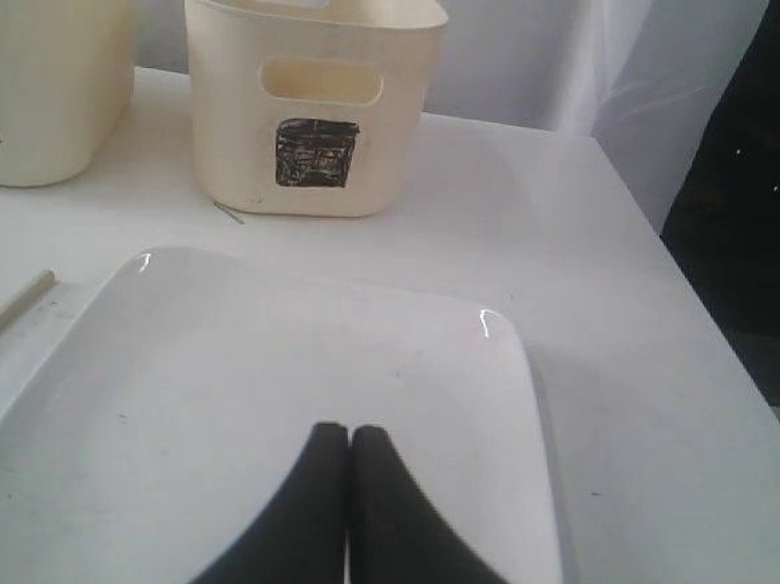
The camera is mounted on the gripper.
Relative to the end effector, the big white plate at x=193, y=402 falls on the left.
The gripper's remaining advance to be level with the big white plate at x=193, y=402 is 19 cm.
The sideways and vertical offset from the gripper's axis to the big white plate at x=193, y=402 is 8 cm to the left and 10 cm down.
